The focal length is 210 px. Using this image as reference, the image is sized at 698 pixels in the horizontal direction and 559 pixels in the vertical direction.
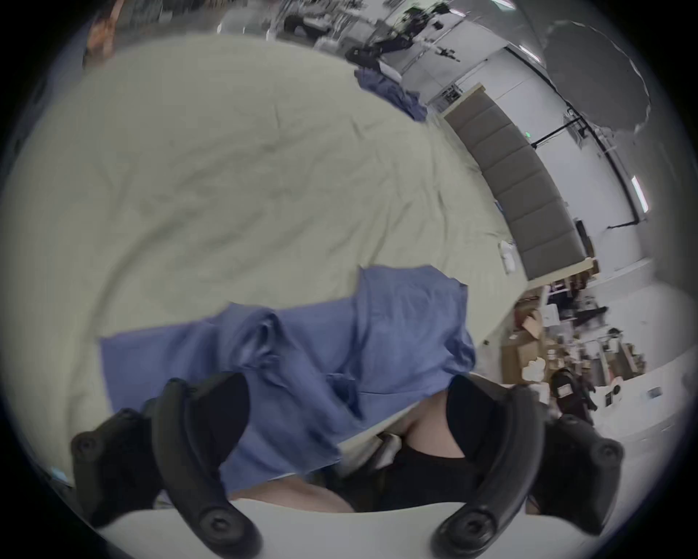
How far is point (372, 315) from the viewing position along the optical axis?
220mm

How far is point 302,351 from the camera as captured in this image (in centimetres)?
16.7

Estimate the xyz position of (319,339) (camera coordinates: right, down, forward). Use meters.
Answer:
(-0.028, 0.055, 0.187)

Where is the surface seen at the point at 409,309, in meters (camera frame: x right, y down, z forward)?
(0.073, 0.035, 0.243)

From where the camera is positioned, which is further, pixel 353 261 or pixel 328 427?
pixel 353 261

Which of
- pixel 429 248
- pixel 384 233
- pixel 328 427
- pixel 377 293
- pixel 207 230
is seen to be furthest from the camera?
pixel 429 248

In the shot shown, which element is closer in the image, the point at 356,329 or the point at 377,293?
the point at 356,329

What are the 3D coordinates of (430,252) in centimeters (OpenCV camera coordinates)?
(14.7, -5.1, 35.0)

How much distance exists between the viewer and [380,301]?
235 millimetres

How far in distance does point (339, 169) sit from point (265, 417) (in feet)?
1.116

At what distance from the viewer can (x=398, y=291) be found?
0.828ft

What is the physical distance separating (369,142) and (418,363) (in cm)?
43.0

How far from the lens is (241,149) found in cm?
22.3

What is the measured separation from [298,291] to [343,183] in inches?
7.29

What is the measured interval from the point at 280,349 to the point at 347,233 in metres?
0.167

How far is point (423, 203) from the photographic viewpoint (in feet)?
1.306

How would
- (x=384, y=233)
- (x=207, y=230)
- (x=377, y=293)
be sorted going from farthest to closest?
(x=384, y=233)
(x=377, y=293)
(x=207, y=230)

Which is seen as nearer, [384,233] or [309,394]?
[309,394]

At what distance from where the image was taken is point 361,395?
0.181m

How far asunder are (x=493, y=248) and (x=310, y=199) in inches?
24.85

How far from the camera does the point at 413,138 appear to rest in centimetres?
53.8

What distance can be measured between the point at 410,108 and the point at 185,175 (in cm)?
82.2

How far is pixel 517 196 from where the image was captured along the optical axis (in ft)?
2.517
